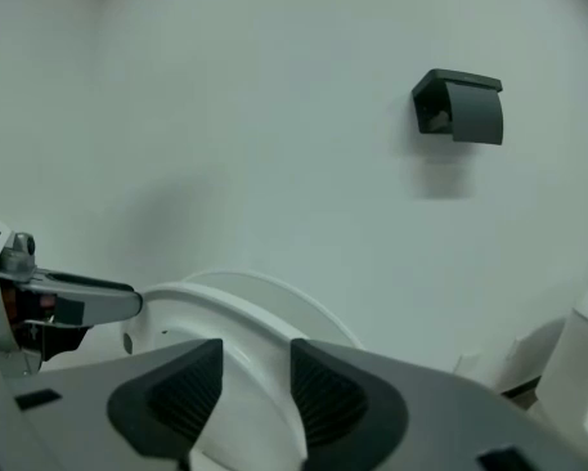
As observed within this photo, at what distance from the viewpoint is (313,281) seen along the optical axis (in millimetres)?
475

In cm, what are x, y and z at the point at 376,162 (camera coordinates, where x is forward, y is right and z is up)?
(40.2, 17.9, 15.4)

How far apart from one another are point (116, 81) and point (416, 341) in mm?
1269

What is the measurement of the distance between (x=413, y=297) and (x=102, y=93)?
3.975 ft

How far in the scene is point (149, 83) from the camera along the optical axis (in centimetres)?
40.0

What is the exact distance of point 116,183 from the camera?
0.485 meters

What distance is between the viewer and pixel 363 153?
0.401 m

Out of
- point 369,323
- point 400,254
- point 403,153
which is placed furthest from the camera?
point 369,323

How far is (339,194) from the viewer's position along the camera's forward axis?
0.426 m

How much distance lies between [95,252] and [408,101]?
104.1 cm

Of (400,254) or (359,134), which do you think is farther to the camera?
(400,254)

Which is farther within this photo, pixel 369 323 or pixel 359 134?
pixel 369 323

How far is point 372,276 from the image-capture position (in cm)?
45.4

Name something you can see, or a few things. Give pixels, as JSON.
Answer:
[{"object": "black holder", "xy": [457, 106]}]

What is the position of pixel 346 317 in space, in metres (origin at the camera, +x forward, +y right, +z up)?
(0.484, 0.141, -0.209)

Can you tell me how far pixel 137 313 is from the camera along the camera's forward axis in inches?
4.95

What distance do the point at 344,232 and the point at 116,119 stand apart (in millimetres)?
802

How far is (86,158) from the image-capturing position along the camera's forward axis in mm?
467
